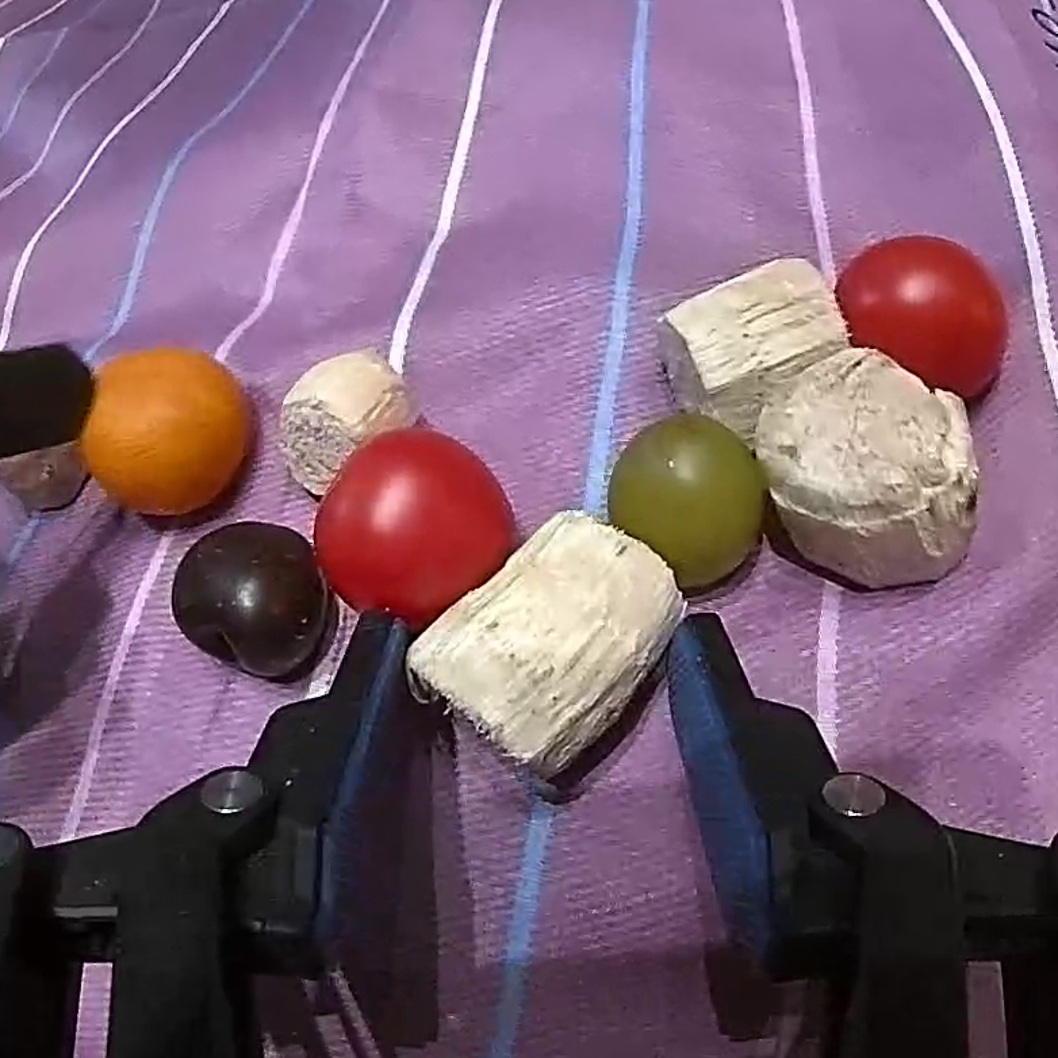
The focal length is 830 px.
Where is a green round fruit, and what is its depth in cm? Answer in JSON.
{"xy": [692, 495], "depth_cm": 12.1}
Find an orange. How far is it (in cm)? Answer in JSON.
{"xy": [165, 433], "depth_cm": 14.5}
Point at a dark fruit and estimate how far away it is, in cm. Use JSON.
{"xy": [248, 598], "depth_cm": 12.6}
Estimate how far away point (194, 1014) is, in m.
0.047
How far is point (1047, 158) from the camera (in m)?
0.163
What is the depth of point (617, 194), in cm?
18.5
